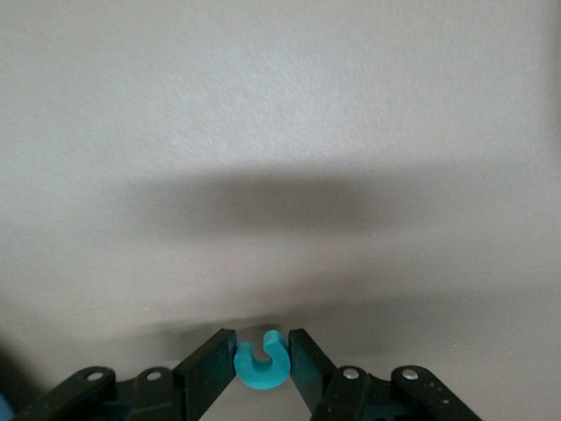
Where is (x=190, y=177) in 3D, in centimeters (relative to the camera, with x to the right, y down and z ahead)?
(-4.1, -1.6, 14.9)

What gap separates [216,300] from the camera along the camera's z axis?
0.158 metres

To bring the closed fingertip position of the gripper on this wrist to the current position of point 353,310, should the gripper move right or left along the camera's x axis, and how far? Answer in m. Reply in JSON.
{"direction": "right", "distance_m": 0.043}

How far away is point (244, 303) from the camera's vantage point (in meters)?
0.158

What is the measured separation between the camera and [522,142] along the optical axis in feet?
0.482

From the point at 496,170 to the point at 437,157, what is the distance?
0.089 feet

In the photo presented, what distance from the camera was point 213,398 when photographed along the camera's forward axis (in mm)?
124

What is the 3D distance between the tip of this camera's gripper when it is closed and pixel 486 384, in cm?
11.3

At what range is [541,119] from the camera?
0.145 meters

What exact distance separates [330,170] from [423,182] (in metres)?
0.042

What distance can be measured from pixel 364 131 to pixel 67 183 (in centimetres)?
13.2

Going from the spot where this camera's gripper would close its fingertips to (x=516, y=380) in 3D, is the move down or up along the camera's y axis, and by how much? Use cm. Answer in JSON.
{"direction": "down", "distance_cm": 1.9}

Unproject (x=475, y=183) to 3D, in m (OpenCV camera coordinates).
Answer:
(0.085, -0.014, 0.150)

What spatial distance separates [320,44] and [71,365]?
0.613 feet

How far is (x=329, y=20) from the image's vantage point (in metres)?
0.139

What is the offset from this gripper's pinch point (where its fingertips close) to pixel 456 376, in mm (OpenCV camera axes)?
(95, 17, 1)

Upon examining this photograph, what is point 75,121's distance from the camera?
14.4 cm

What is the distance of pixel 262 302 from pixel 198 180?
6.3cm

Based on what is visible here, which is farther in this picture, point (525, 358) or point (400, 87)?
point (525, 358)

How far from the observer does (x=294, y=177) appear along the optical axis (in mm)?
149

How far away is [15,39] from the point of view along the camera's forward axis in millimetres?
139

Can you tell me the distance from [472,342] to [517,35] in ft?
0.452

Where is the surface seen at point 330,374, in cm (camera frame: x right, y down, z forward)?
(1.6, 5.3, 11.2)
